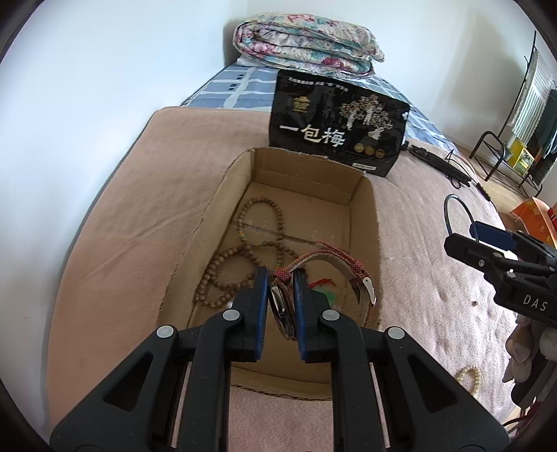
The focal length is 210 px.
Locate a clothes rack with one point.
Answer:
[522,115]

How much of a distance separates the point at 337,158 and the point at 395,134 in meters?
0.117

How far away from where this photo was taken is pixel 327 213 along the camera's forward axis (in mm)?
293

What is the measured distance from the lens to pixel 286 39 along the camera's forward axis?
2.419ft

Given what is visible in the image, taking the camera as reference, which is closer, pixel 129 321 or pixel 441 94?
pixel 129 321

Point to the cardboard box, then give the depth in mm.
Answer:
[223,195], 232 mm

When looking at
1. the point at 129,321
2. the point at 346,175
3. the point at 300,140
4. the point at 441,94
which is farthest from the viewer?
the point at 441,94

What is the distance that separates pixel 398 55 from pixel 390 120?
142.4cm

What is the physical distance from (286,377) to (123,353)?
0.176 metres

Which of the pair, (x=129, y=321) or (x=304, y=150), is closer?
(x=129, y=321)

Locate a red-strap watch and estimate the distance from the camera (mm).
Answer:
[334,264], 119 mm

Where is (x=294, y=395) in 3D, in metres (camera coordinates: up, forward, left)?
(-0.124, 0.113, -0.011)

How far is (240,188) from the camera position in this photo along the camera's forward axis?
0.280 metres

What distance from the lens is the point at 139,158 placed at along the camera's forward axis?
32.8 centimetres

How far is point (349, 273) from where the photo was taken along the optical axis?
0.114 metres

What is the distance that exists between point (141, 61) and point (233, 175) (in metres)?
0.375

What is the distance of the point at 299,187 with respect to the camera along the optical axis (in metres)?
0.305

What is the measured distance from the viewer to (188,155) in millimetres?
345

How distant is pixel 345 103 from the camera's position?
303 millimetres

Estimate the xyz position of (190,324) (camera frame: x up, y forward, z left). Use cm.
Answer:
(-10.5, 18.3, 8.9)
